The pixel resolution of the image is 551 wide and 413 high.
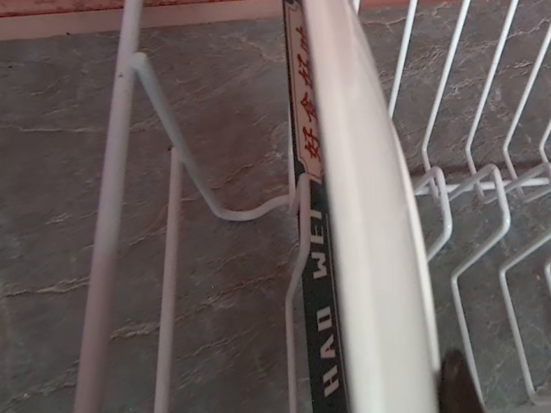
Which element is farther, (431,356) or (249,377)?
(249,377)

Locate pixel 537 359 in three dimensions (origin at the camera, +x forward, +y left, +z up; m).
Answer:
(0.228, -0.131, -0.074)

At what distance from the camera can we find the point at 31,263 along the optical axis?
23.9cm

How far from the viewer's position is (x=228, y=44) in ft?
0.95

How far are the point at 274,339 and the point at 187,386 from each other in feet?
0.12

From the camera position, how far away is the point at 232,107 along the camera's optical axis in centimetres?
27.4

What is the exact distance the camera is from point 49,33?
0.932 feet

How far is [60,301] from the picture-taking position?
0.766 ft

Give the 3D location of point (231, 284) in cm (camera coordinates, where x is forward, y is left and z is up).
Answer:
(23.9, 1.6, -3.1)

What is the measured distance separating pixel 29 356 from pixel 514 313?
0.21 meters

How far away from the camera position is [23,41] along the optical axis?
280 millimetres

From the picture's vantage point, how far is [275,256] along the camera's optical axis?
244mm

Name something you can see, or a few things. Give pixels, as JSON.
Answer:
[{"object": "plate", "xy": [372, 214]}]

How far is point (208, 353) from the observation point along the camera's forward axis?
0.23m

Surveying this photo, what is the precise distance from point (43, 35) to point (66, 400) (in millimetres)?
171

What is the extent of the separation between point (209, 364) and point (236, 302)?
25 millimetres
